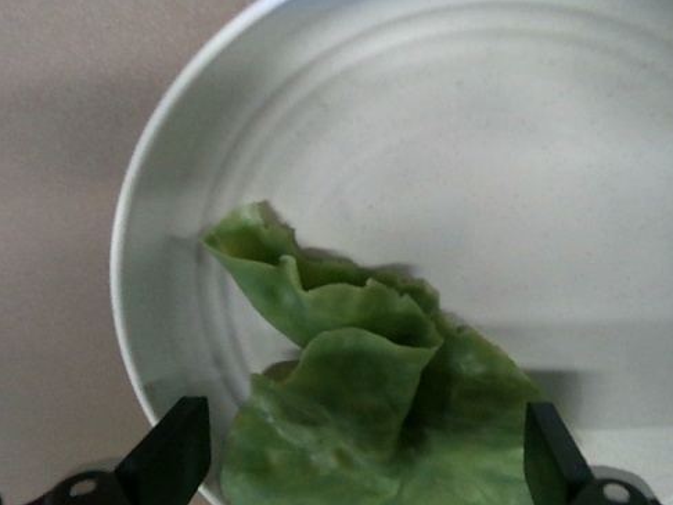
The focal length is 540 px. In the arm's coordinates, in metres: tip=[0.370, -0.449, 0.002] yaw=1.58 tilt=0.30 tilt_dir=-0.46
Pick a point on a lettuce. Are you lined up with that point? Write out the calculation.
Lettuce: at (370, 426)
Where the gripper would land: (368, 427)
Offset right in the image ≈ 0.004 m
Offset up in the image ≈ 0.012 m
Image right, in the arm's axes = (cos(yaw), sin(yaw)) = (cos(1.58), sin(1.58)) = (-0.009, 1.000)
Image up, in the arm's axes = (-sin(yaw), cos(yaw)) = (-1.000, -0.009)
Move = offset right × image right + offset up × image up = 0.004 × (-0.009, 1.000) + 0.012 × (-1.000, -0.009) = (-0.012, 0.004) m
New position = tip + move = (0.370, -0.449) + (-0.012, 0.004) = (0.358, -0.445) m
Distance to move = √((-0.012)² + 0.004²) = 0.013 m
Lined up (within 0.02 m)? 0.013 < 0.02, so yes
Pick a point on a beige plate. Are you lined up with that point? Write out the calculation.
Beige plate: at (578, 163)
Where the gripper would land: (368, 427)
Offset right in the image ≈ 0.055 m
Offset up in the image ≈ 0.082 m
Image right, in the arm's axes = (cos(yaw), sin(yaw)) = (cos(1.58), sin(1.58)) = (-0.009, 1.000)
Image up, in the arm's axes = (-sin(yaw), cos(yaw)) = (-1.000, -0.009)
Move = offset right × image right + offset up × image up = 0.055 × (-0.009, 1.000) + 0.082 × (-1.000, -0.009) = (-0.082, 0.054) m
New position = tip + move = (0.370, -0.449) + (-0.082, 0.054) = (0.288, -0.395) m
Distance to move = √((-0.082)² + 0.054²) = 0.098 m
Lined up (within 0.02 m)? 0.098 ≥ 0.02, so no
